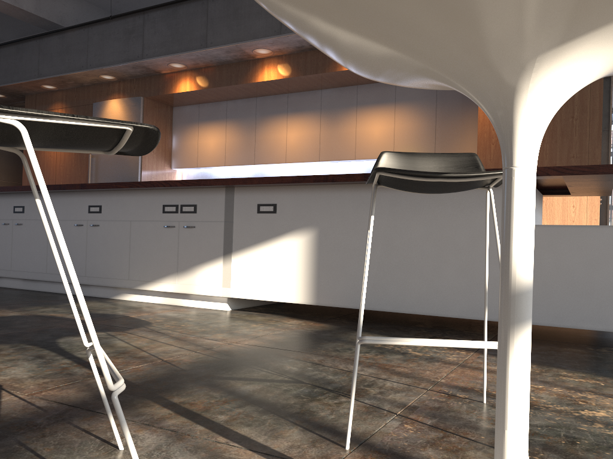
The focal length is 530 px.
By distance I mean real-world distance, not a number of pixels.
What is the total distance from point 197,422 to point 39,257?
405cm

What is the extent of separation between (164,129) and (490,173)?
6927 millimetres

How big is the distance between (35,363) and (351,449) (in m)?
1.47

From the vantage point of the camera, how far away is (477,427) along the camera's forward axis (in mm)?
1532

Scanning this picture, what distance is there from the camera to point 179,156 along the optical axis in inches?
299

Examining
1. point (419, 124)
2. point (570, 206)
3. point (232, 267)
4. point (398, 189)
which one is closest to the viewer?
point (398, 189)

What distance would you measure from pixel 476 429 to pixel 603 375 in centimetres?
103

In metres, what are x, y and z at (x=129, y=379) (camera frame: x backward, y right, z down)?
(-1.94, -0.73, 0.51)

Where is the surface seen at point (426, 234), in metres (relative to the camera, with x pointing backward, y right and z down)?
(-3.20, 0.59, -0.04)

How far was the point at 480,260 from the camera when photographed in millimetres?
3050

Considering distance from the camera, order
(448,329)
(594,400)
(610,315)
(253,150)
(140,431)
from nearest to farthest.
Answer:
1. (140,431)
2. (594,400)
3. (610,315)
4. (448,329)
5. (253,150)

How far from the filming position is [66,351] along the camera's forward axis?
2365 millimetres

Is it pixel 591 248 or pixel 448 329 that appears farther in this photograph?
pixel 448 329

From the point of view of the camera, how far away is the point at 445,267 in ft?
10.3

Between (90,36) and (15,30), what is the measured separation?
9.91ft

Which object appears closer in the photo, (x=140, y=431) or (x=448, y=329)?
(x=140, y=431)

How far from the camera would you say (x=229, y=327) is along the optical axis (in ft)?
10.4

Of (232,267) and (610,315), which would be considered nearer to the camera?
(610,315)

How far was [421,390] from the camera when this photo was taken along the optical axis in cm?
190

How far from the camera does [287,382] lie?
196 cm

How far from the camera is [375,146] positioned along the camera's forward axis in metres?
6.23

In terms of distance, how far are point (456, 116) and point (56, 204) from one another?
4108 millimetres

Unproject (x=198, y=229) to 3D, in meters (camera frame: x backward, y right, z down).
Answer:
(-4.00, -0.98, -0.09)
